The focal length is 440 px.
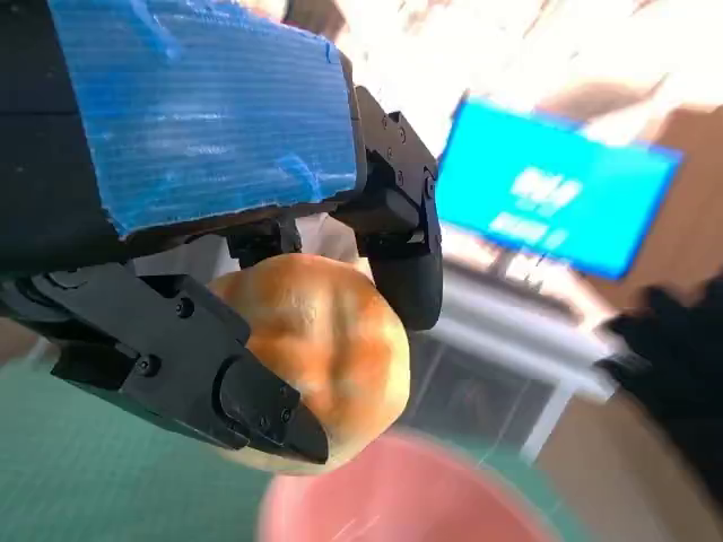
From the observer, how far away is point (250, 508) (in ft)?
1.114

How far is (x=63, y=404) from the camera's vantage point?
368 millimetres

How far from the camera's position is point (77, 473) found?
1.034 ft

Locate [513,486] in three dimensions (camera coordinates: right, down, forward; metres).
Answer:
(0.169, 0.233, 0.483)

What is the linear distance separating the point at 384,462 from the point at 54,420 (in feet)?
0.867

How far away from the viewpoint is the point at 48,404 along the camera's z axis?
36.2 cm

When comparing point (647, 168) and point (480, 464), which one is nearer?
point (480, 464)

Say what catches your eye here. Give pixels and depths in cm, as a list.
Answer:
- pink bowl (395, 497): 33.5 cm

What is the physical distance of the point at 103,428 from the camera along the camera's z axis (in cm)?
36.0

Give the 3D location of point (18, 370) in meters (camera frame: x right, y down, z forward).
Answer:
(-0.298, 0.085, 0.383)

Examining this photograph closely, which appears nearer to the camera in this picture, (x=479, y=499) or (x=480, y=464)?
(x=479, y=499)

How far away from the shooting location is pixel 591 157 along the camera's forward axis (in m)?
1.037

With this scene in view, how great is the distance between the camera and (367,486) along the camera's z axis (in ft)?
1.080

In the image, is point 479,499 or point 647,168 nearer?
point 479,499

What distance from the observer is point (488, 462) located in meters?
0.507

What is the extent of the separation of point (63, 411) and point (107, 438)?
0.047 metres

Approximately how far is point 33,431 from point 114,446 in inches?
2.30

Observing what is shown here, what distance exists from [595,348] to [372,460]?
0.751 m
